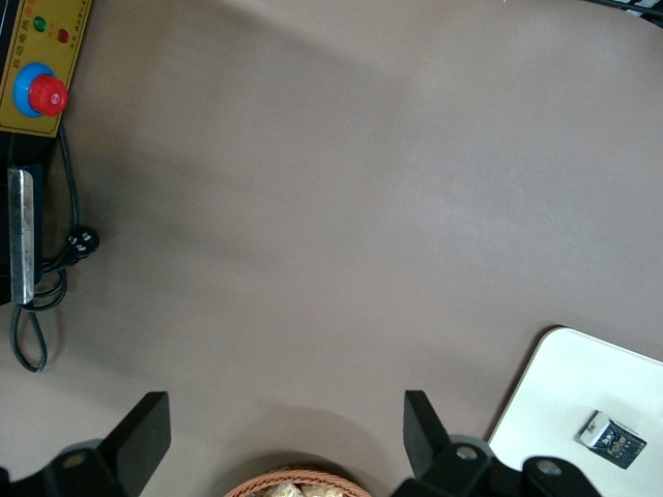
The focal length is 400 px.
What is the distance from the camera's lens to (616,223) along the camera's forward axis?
502mm

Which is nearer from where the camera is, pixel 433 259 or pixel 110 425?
pixel 433 259

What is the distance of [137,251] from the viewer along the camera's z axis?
0.534 metres

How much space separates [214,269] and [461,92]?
38.2cm

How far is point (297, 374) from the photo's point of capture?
21.78 inches

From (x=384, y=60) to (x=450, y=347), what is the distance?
0.374m

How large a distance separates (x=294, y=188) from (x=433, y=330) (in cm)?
26.0

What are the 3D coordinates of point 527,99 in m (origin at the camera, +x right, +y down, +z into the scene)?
(0.233, -0.185, 0.480)

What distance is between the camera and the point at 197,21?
1.584 ft

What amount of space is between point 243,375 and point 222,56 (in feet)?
1.366

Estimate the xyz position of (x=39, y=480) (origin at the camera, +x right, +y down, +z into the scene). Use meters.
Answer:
(-0.066, 0.051, 0.090)

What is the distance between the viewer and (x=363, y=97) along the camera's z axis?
0.489m

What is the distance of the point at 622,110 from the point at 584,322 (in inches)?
10.47

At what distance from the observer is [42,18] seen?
427mm

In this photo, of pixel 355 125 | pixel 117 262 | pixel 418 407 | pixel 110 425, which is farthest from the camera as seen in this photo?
pixel 110 425

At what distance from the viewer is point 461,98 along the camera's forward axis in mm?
483

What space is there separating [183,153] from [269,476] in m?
0.440

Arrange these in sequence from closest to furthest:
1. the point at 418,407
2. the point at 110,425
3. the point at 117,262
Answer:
the point at 418,407 → the point at 117,262 → the point at 110,425

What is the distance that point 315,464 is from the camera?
574 millimetres

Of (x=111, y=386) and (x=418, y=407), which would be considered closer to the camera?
(x=418, y=407)

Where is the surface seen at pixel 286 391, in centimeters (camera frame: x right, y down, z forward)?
(-6.7, 19.2, 55.9)

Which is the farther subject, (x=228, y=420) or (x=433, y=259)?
(x=228, y=420)

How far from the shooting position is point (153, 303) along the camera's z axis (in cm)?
54.5
